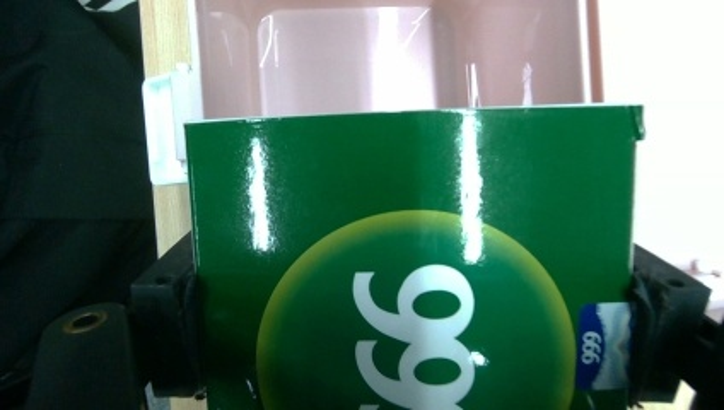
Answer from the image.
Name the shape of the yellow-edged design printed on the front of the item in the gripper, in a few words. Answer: A circle, partly cut off
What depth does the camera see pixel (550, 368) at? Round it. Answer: 7 cm
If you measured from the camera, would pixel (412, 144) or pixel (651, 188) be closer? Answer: pixel (412, 144)
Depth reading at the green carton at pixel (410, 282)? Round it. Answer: 7 cm
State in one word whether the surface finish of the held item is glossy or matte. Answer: Glossy
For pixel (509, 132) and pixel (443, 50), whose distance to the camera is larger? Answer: pixel (443, 50)
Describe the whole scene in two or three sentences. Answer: A green carton with large white lettering and a yellow-edged circle is held between the black jaws of a gripper. Behind it is a pale pink plastic container with a white latch on its side, resting on a light wooden surface. Dark fabric fills the left side of the view, and the right side is bright white.
